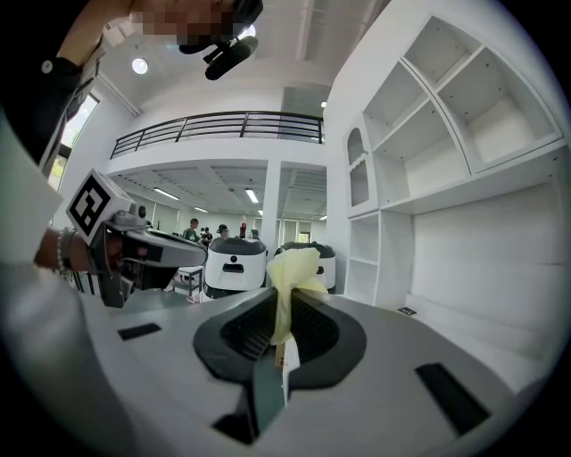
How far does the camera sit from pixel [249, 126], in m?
2.257 m
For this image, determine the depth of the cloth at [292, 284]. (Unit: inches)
4.1 in
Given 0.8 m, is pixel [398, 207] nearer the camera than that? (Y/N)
Y
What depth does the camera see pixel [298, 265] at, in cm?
11.0 cm
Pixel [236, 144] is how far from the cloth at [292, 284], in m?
2.531 m
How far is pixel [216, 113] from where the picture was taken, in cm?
221.1 cm
